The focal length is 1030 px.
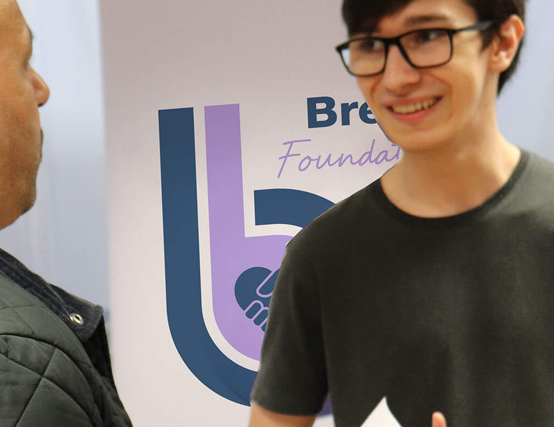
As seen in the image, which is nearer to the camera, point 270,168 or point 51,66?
point 270,168

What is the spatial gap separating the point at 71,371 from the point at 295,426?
2.48 feet

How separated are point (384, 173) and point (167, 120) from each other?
0.33m

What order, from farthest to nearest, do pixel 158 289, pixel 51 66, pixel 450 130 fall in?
pixel 51 66 > pixel 158 289 > pixel 450 130

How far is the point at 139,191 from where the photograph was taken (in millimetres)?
1572

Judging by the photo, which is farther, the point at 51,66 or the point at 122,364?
the point at 51,66

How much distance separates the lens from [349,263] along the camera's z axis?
142 cm

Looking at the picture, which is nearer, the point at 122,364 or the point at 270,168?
the point at 270,168

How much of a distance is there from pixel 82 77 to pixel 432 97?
10.7ft

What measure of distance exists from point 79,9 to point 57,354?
382cm

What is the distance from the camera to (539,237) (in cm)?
136

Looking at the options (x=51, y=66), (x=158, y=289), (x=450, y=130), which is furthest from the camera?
(x=51, y=66)

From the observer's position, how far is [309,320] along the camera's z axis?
1447 mm

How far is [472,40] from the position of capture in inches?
53.2

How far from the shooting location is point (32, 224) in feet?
14.1

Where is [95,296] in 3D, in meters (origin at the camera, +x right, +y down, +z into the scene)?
(-0.77, 0.35, 4.31)

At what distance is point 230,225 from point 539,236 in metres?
0.42

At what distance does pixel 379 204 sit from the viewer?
1.43 m

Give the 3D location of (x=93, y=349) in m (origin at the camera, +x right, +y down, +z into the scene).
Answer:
(-0.17, 0.12, 0.92)

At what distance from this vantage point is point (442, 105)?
4.37ft

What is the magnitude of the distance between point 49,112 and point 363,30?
3191mm

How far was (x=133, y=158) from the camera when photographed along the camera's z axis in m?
1.58

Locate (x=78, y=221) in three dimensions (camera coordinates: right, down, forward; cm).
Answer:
(-84, 3, 433)
